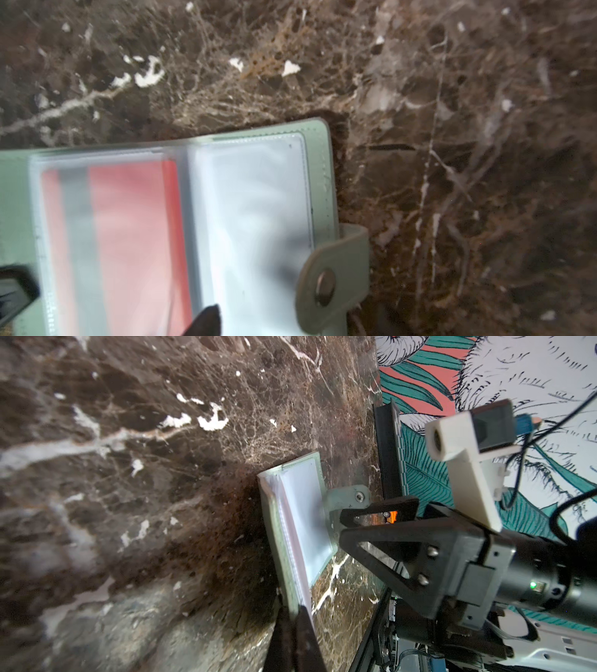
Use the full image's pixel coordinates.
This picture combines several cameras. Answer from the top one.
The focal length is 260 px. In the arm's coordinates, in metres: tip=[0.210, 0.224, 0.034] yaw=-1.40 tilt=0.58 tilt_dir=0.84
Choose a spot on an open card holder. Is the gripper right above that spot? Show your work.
Open card holder: at (7, 213)
Going straight down, the gripper lands at: (313, 290)
Gap right in the image: about -0.121 m
Gap up in the image: about 0.034 m
Image right, in the arm's axes = (cos(yaw), sin(yaw)) = (cos(-1.40), sin(-1.40)) = (0.170, -0.985)
Image up, in the arm's axes = (-sin(yaw), cos(yaw)) = (0.985, 0.170)
Move = gap right * image right + gap up * image up = -0.121 * (0.170, -0.985) + 0.034 * (0.985, 0.170) = (0.013, 0.125) m
Target = tip + move = (0.210, 0.224) + (0.013, 0.125) = (0.223, 0.349) m
Length of the move = sqrt(0.013^2 + 0.125^2) = 0.126 m
Lined up (within 0.02 m)? 0.126 >= 0.02, so no
